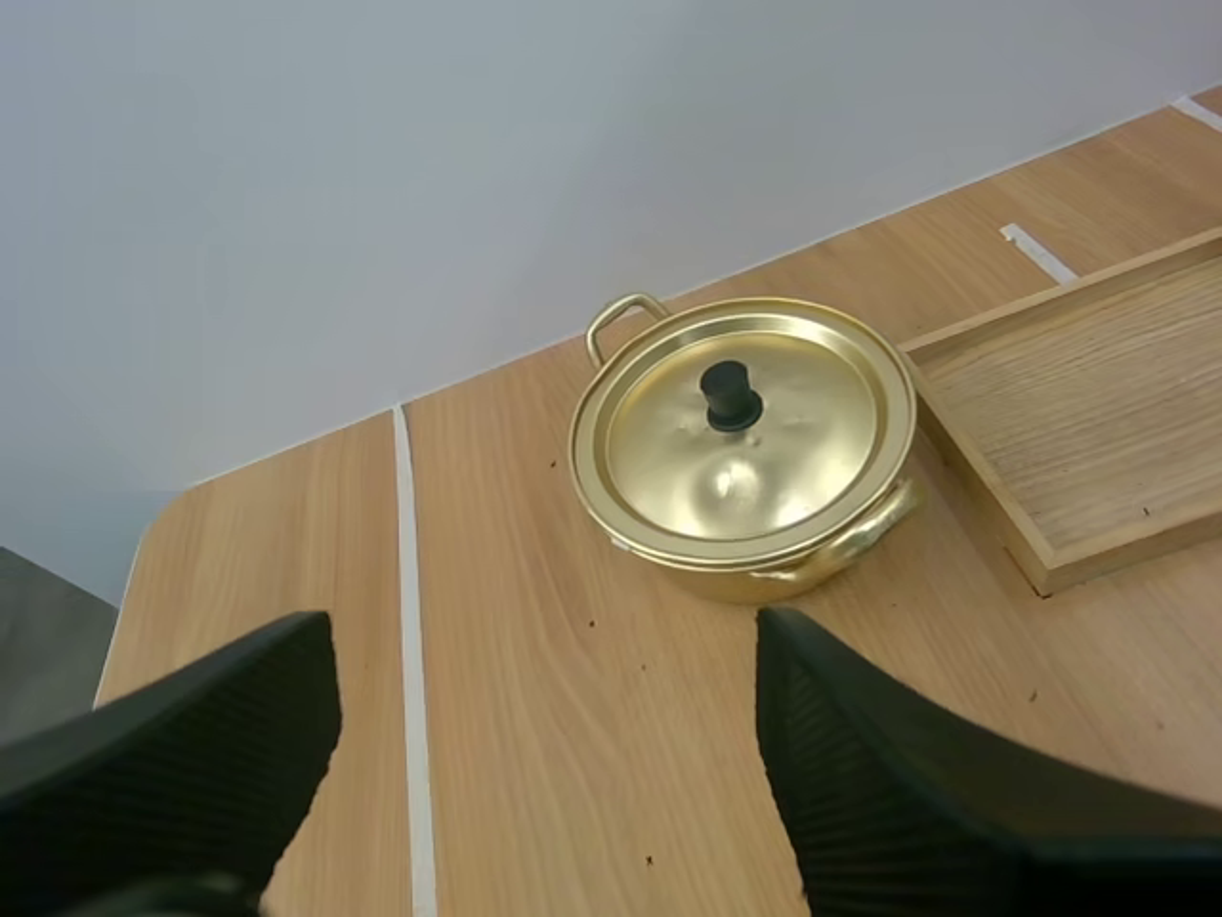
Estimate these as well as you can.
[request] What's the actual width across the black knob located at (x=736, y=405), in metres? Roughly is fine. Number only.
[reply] 0.02
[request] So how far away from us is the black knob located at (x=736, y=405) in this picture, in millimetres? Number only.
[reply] 349
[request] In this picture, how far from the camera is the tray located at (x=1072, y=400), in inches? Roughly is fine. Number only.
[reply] 15
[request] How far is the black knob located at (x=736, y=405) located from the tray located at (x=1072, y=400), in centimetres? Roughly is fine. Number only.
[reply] 19
